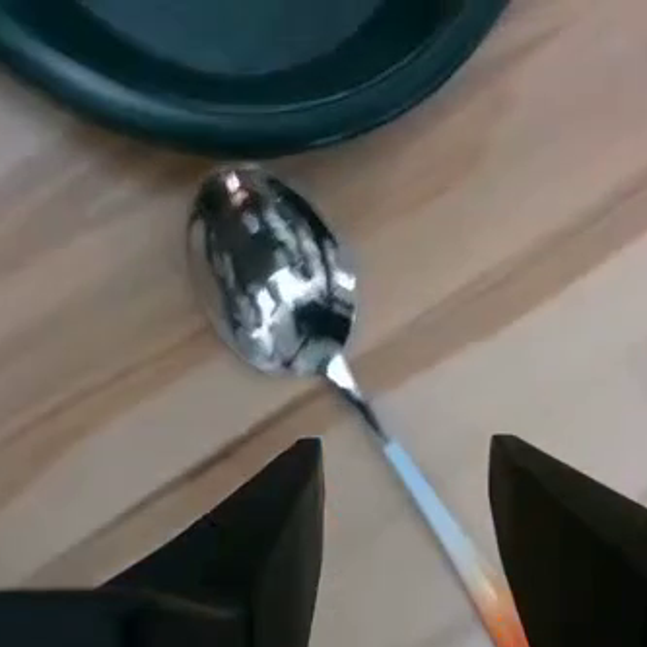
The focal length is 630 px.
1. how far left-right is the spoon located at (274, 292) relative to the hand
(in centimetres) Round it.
left by 3
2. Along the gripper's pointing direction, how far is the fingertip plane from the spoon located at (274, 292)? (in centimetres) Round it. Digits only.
5
